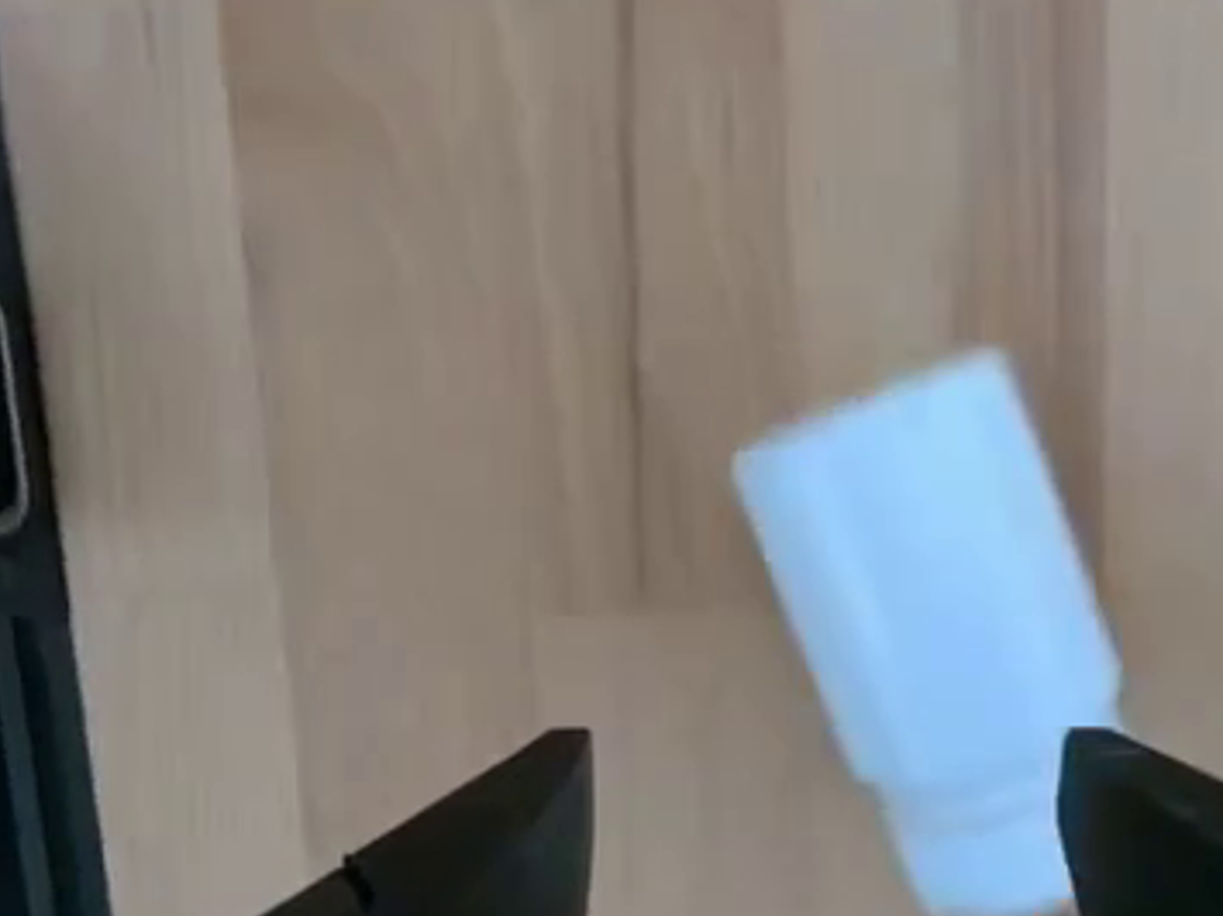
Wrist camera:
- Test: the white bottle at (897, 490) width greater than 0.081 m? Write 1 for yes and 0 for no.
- 0
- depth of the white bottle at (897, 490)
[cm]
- 16.4 cm
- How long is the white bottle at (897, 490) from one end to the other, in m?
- 0.088 m
